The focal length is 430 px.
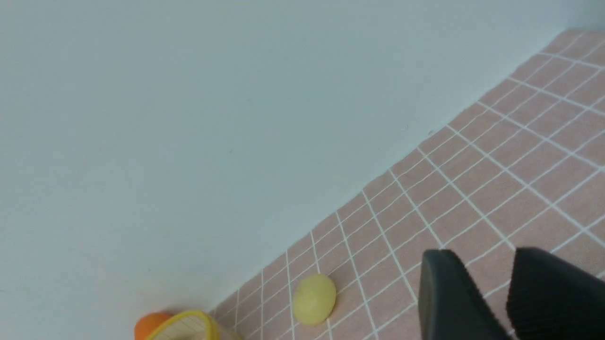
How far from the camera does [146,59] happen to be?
1.513 feet

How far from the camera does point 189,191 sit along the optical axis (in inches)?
21.69

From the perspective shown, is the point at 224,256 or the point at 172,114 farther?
the point at 224,256

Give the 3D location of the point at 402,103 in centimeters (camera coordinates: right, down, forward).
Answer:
(11.7, -9.5, 54.8)

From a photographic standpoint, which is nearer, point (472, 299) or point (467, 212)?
point (472, 299)

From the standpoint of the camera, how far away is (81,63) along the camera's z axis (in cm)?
45.2

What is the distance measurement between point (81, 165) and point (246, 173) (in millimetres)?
192

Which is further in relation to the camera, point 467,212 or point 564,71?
point 564,71

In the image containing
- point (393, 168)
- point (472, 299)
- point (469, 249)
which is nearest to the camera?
point (472, 299)

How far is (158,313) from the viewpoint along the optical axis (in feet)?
2.08

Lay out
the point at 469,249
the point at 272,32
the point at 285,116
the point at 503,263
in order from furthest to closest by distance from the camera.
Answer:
the point at 285,116 → the point at 272,32 → the point at 469,249 → the point at 503,263

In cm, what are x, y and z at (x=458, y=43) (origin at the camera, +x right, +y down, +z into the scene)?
(17.8, -16.3, 52.3)

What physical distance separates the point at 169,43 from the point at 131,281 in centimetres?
33.5

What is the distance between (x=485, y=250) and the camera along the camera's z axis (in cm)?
38.0

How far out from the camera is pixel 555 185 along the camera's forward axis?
378 millimetres

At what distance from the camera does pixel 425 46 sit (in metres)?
0.52

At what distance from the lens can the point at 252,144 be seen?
53.7 centimetres

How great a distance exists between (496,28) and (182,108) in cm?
38.8

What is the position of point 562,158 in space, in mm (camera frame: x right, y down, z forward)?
(229, -17, 394)

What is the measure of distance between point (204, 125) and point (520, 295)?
0.46 metres

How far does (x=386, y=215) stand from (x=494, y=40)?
0.25 metres

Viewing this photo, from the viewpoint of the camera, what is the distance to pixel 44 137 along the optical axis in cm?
48.2

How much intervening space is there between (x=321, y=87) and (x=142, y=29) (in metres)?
0.21
